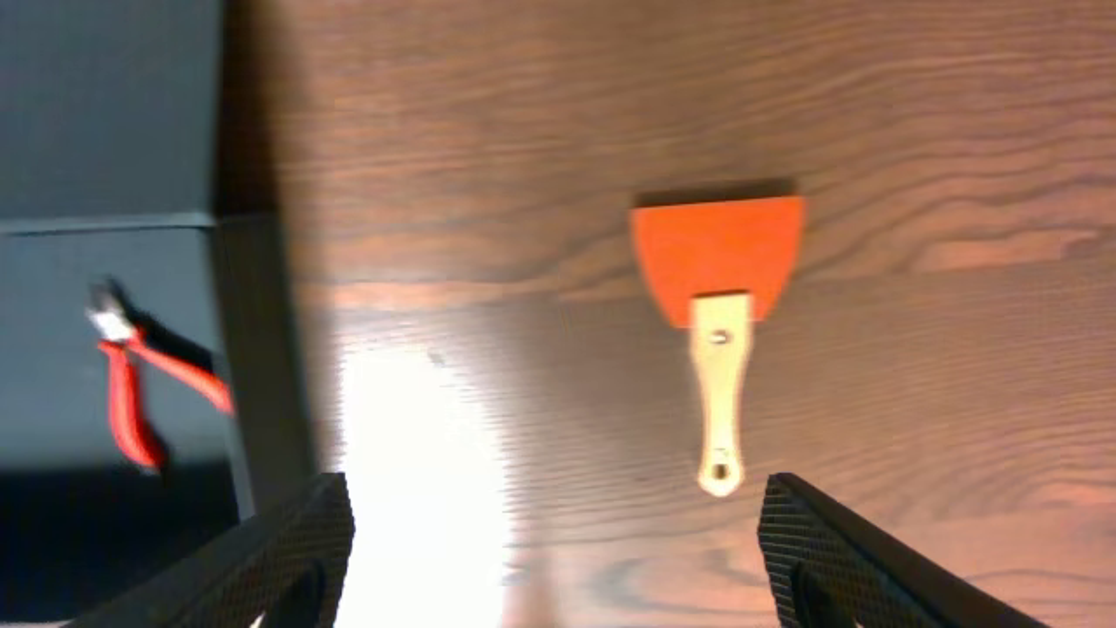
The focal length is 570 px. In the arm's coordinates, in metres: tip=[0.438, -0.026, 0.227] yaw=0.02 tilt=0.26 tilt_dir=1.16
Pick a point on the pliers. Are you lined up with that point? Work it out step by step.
Pliers: at (122, 334)
Going straight down, the gripper lands at: (509, 293)
Gap right in the image ≈ -0.210 m
Gap up in the image ≈ -0.020 m
Image right, in the arm's axes = (cos(yaw), sin(yaw)) = (cos(0.02), sin(0.02)) = (1.000, 0.020)
Image up, in the arm's axes = (-sin(yaw), cos(yaw)) = (-0.020, 1.000)
Move = gap right * image right + gap up * image up = -0.210 * (1.000, 0.020) + (-0.020) * (-0.020, 1.000) = (-0.210, -0.024) m
Goal = tip + move = (0.438, -0.026) + (-0.210, -0.024) = (0.228, -0.050) m
Distance to move = sqrt((-0.210)^2 + (-0.024)^2) = 0.211 m
Lined up (within 0.02 m)? 0.211 >= 0.02, so no
